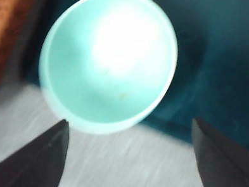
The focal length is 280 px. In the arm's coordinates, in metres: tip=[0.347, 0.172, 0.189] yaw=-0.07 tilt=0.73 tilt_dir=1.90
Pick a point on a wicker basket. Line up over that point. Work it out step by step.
Wicker basket: at (4, 35)
Going straight down, the gripper lands at: (183, 138)
Gap right in the image ≈ -0.178 m
Gap up in the image ≈ 0.104 m
Image right, in the arm's axes = (cos(yaw), sin(yaw)) = (cos(-0.07), sin(-0.07)) = (0.998, -0.070)
Image up, in the arm's axes = (-sin(yaw), cos(yaw)) = (0.070, 0.998)
Move = gap right × image right + gap up × image up = -0.178 × (0.998, -0.070) + 0.104 × (0.070, 0.998) = (-0.170, 0.116) m
Goal = tip + move = (0.347, 0.172) + (-0.170, 0.116) = (0.177, 0.288) m
Distance to move = √((-0.170)² + 0.116²) = 0.206 m
Lined up to begin with (within 0.02 m)? 0.206 ≥ 0.02, so no
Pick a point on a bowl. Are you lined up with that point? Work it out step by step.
Bowl: at (108, 61)
Going straight down, the gripper lands at: (183, 138)
Gap right in the image ≈ -0.075 m
Gap up in the image ≈ 0.079 m
Image right, in the arm's axes = (cos(yaw), sin(yaw)) = (cos(-0.07), sin(-0.07)) = (0.998, -0.070)
Image up, in the arm's axes = (-sin(yaw), cos(yaw)) = (0.070, 0.998)
Move = gap right × image right + gap up × image up = -0.075 × (0.998, -0.070) + 0.079 × (0.070, 0.998) = (-0.069, 0.084) m
Goal = tip + move = (0.347, 0.172) + (-0.069, 0.084) = (0.278, 0.256) m
Distance to move = √((-0.069)² + 0.084²) = 0.109 m
Lined up (within 0.02 m)? 0.109 ≥ 0.02, so no
